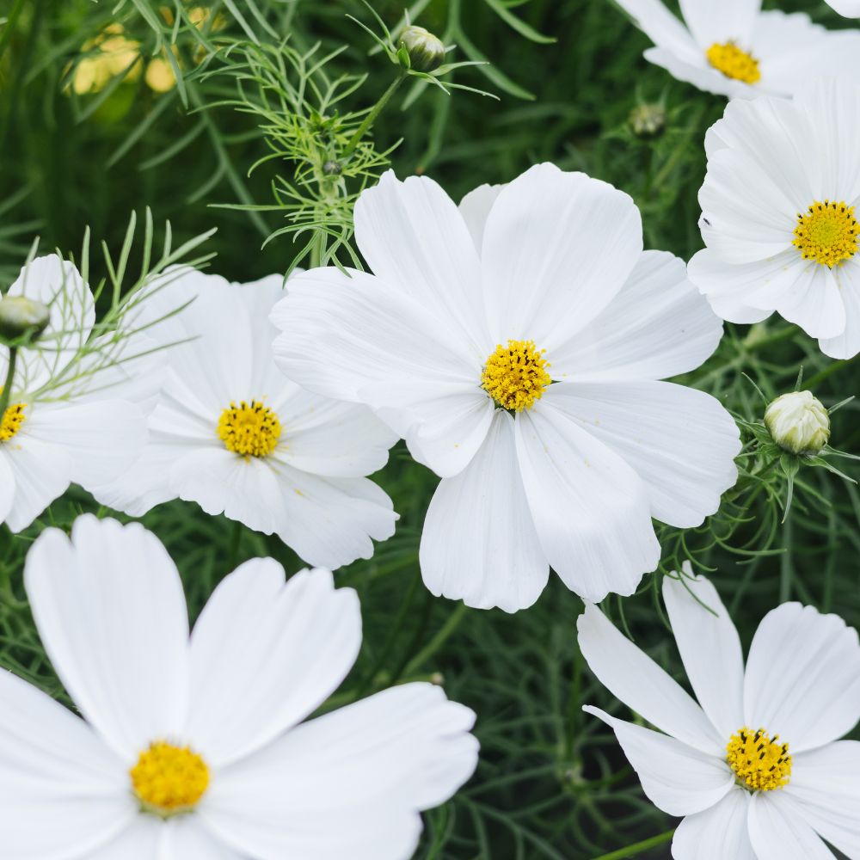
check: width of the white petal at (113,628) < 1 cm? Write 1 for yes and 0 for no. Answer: 0
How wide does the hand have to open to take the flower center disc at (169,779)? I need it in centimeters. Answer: 1.1
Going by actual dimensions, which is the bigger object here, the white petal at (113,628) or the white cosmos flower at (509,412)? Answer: white cosmos flower
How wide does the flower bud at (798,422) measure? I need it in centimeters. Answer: 1.0
